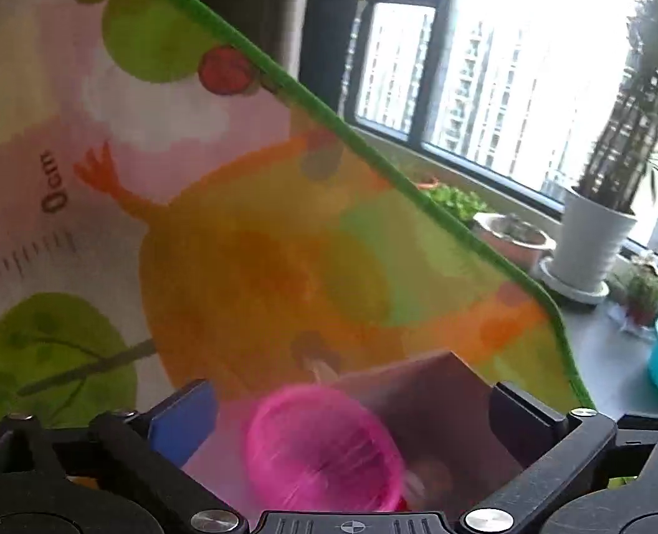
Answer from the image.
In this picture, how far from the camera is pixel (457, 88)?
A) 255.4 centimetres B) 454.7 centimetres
A
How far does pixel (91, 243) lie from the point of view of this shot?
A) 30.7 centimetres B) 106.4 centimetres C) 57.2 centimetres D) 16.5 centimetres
A
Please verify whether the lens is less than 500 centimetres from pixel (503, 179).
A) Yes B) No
A
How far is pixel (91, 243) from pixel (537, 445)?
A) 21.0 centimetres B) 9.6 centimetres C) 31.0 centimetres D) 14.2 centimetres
C
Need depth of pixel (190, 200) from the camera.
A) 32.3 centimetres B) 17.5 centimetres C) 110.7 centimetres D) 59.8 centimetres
A
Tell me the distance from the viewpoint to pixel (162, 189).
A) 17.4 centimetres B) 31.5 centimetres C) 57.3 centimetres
B
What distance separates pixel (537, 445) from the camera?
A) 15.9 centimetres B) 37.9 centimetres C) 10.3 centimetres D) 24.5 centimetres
C
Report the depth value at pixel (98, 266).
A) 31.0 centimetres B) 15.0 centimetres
A
